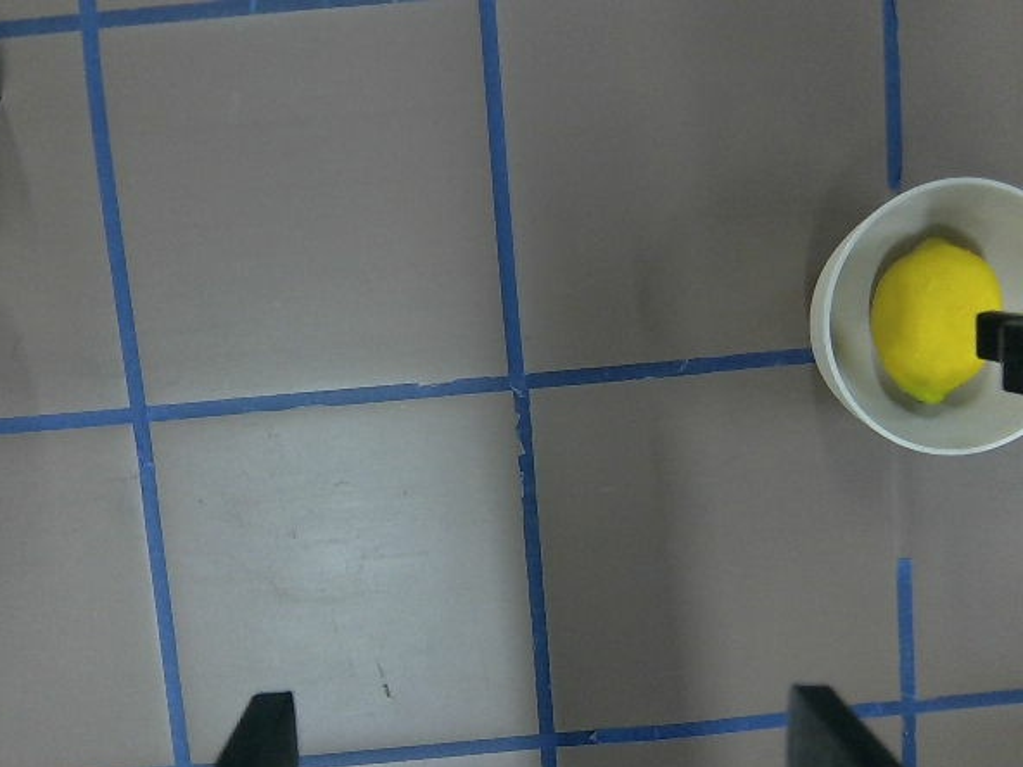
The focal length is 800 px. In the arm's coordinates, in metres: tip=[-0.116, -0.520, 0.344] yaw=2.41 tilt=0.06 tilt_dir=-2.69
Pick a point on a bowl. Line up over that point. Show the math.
Bowl: at (975, 215)
Going straight down, the gripper lands at: (487, 475)
Error right in the image ≈ 0.279 m
Error up in the image ≈ 0.149 m
Image right, in the arm's axes = (cos(yaw), sin(yaw)) = (cos(2.41), sin(2.41)) = (-0.744, 0.668)
Image up, in the arm's axes = (-sin(yaw), cos(yaw)) = (-0.668, -0.744)
Move = error right × image right + error up × image up = 0.279 × (-0.744, 0.668) + 0.149 × (-0.668, -0.744) = (-0.307, 0.076) m
Goal = tip + move = (-0.116, -0.520) + (-0.307, 0.076) = (-0.423, -0.444) m
Distance to move = √((-0.307)² + 0.076²) = 0.316 m
Lined up before the move (within 0.02 m)? 0.316 ≥ 0.02, so no
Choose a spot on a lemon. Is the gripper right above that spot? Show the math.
Lemon: at (932, 292)
Going straight down, the gripper lands at: (487, 475)
Error right in the image ≈ 0.249 m
Error up in the image ≈ 0.104 m
Image right, in the arm's axes = (cos(yaw), sin(yaw)) = (cos(2.41), sin(2.41)) = (-0.744, 0.668)
Image up, in the arm's axes = (-sin(yaw), cos(yaw)) = (-0.668, -0.744)
Move = error right × image right + error up × image up = 0.249 × (-0.744, 0.668) + 0.104 × (-0.668, -0.744) = (-0.255, 0.089) m
Goal = tip + move = (-0.116, -0.520) + (-0.255, 0.089) = (-0.371, -0.431) m
Distance to move = √((-0.255)² + 0.089²) = 0.270 m
Lined up (within 0.02 m)? 0.270 ≥ 0.02, so no
